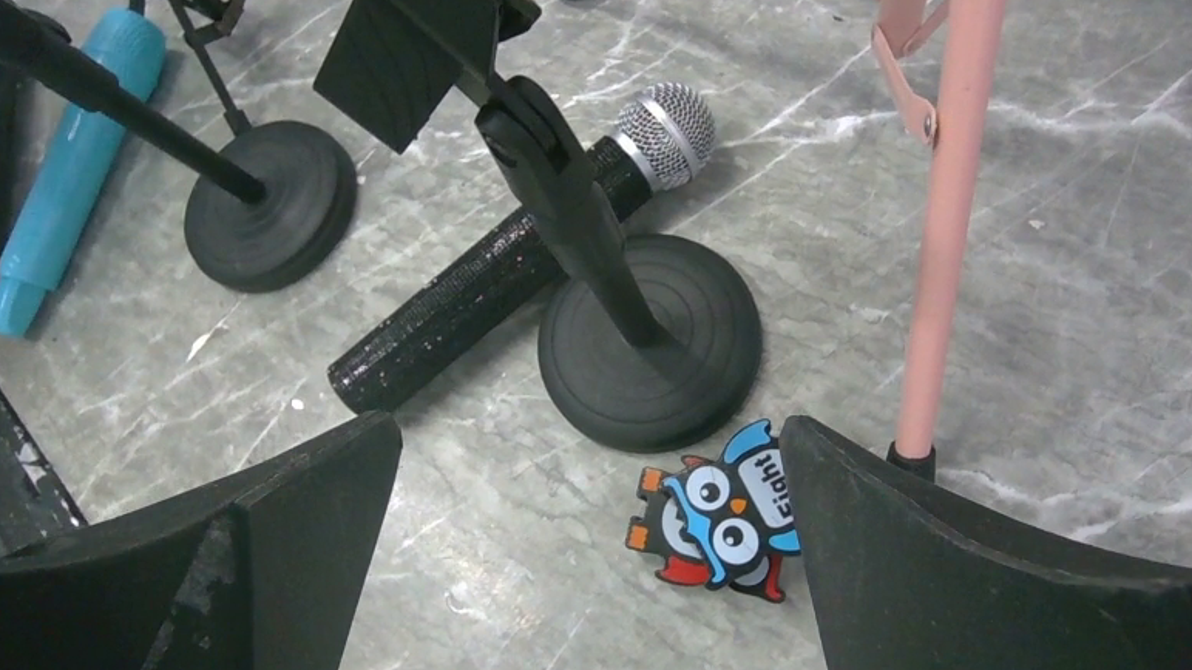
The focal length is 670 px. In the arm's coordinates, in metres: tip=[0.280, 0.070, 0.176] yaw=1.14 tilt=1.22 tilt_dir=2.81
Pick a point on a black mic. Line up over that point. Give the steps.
Black mic: pixel (649, 156)
Going straight down, the gripper lands at: (676, 499)
Offset right in the image ≈ -0.008 m
Offset up in the image ≈ 0.159 m
Image right, in the arm's axes = (cos(yaw), sin(yaw)) = (cos(1.14), sin(1.14)) = (0.418, 0.909)
Image up, in the arm's axes = (-sin(yaw), cos(yaw)) = (-0.909, 0.418)
Move = offset right · image right + offset up · image up = -0.008 · (0.418, 0.909) + 0.159 · (-0.909, 0.418) = (-0.148, 0.059) m
Target = tip + move = (0.280, 0.070) + (-0.148, 0.059) = (0.132, 0.129) m
Distance to move = √((-0.148)² + 0.059²) = 0.159 m
Lined up already (within 0.02 m)? 0.159 ≥ 0.02, so no
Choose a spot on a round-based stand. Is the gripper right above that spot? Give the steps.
Round-based stand: pixel (644, 397)
Going straight down, the gripper lands at: (676, 499)
Offset right in the image ≈ -0.017 m
Offset up in the image ≈ 0.048 m
Image right, in the arm's axes = (cos(yaw), sin(yaw)) = (cos(1.14), sin(1.14)) = (0.418, 0.909)
Image up, in the arm's axes = (-sin(yaw), cos(yaw)) = (-0.909, 0.418)
Move = offset right · image right + offset up · image up = -0.017 · (0.418, 0.909) + 0.048 · (-0.909, 0.418) = (-0.051, 0.005) m
Target = tip + move = (0.280, 0.070) + (-0.051, 0.005) = (0.229, 0.075) m
Distance to move = √((-0.051)² + 0.005²) = 0.051 m
Lined up (within 0.02 m)? 0.051 ≥ 0.02, so no
